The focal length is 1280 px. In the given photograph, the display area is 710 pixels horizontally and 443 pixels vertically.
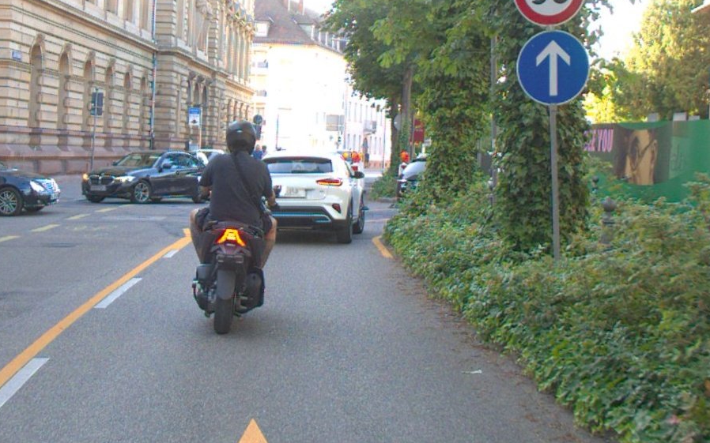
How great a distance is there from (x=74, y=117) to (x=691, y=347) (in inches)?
1555

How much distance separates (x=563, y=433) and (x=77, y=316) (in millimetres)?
5564

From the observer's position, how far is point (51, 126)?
1621 inches

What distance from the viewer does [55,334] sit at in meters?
10.2

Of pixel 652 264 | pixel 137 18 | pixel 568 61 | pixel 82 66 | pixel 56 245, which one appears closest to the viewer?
pixel 652 264

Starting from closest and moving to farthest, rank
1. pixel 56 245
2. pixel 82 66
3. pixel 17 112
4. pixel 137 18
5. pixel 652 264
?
pixel 652 264 < pixel 56 245 < pixel 17 112 < pixel 82 66 < pixel 137 18

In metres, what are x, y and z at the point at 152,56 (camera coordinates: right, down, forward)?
(-9.24, -7.16, 57.43)

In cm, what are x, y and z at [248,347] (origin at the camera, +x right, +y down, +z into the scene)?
(-82, 93, 987)

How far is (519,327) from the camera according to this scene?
986 cm

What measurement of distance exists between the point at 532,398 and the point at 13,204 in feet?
69.8

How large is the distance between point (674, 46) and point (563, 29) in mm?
65325

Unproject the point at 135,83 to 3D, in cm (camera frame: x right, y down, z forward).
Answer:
(-943, -566, 5420)

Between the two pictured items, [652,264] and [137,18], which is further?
[137,18]

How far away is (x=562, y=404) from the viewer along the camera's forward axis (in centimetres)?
789

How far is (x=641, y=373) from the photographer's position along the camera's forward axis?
7.22m

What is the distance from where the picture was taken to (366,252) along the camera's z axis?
1917 centimetres

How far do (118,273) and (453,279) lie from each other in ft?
14.5

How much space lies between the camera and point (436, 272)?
13889 mm

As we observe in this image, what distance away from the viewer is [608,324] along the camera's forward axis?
28.0 ft

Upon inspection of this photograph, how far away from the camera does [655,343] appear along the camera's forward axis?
6.91 metres

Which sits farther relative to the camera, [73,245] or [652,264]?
[73,245]

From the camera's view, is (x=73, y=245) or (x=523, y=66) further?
(x=73, y=245)

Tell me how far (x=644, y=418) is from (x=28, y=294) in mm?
7977
